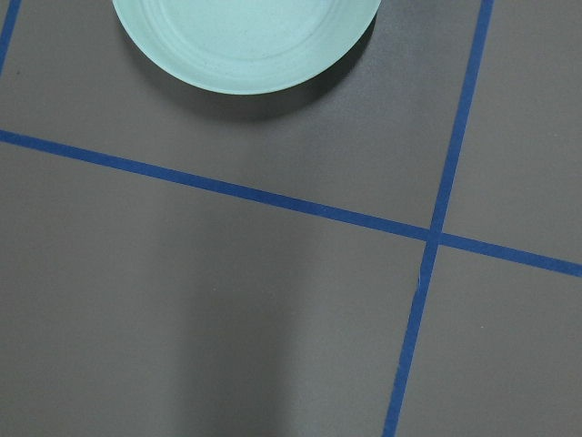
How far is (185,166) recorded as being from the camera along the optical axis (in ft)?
1.18

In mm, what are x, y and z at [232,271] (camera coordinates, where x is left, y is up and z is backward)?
(50, -46, -356)

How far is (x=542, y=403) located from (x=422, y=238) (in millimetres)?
166

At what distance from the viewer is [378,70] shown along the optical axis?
1.169ft

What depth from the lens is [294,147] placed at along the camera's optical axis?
357mm

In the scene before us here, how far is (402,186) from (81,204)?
276 mm

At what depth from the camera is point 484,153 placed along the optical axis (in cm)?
35.0

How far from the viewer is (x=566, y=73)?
0.35 meters

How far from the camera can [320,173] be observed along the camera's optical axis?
1.166ft

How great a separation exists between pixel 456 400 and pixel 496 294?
9.3 centimetres

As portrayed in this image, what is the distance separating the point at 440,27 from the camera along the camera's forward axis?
35.5 centimetres

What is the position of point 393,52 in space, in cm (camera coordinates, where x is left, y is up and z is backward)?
(-8.7, 14.0, -35.6)

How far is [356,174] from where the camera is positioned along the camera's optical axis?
1.162 ft

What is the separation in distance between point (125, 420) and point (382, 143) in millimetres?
320

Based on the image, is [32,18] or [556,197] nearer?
[556,197]

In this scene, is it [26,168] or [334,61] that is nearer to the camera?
[334,61]

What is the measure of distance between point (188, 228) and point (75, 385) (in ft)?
0.55

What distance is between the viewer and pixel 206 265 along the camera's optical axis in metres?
0.36

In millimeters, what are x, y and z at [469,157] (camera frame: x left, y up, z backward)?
(-149, 49, -351)

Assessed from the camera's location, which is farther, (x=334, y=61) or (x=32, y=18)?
(x=32, y=18)
